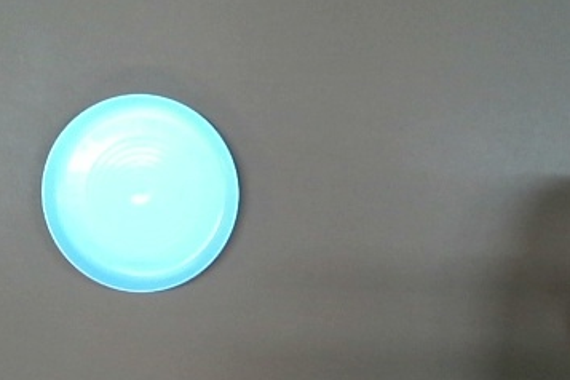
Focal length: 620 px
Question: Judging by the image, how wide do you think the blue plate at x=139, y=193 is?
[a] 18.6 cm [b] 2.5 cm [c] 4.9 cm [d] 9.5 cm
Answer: a

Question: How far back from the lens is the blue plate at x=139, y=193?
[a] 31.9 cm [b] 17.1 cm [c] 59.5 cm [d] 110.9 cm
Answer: c

